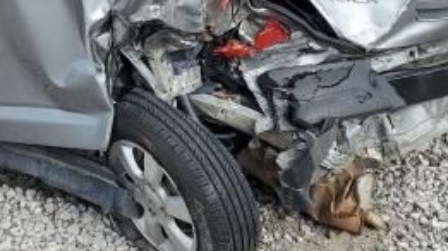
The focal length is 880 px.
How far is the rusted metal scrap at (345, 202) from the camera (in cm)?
338.7
